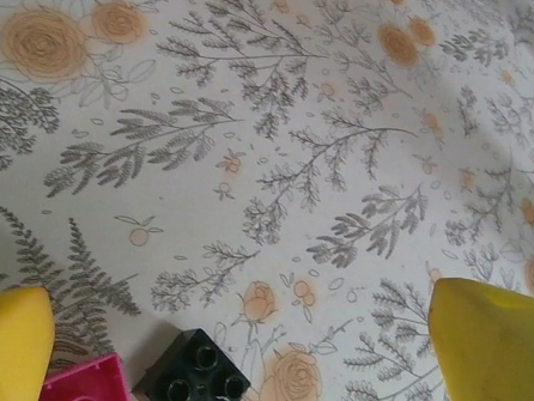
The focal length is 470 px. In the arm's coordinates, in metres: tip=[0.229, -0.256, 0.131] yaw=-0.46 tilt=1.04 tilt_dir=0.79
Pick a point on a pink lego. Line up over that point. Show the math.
Pink lego: at (88, 393)
Going straight down, the gripper lands at: (103, 351)
Error right in the picture ≈ -0.009 m
Error up in the picture ≈ -0.015 m
Picture right, in the arm's axes = (cos(yaw), sin(yaw)) = (cos(-0.46), sin(-0.46)) = (0.896, -0.444)
Picture up, in the arm's axes = (-sin(yaw), cos(yaw)) = (0.444, 0.896)
Move = error right · picture right + error up · picture up = -0.009 · (0.896, -0.444) + (-0.015) · (0.444, 0.896) = (-0.015, -0.009) m
Target = tip + move = (0.229, -0.256) + (-0.015, -0.009) = (0.214, -0.265) m
Length of the move = √((-0.015)² + (-0.009)²) = 0.017 m
Already lined up (within 0.02 m)? 0.017 < 0.02, so yes
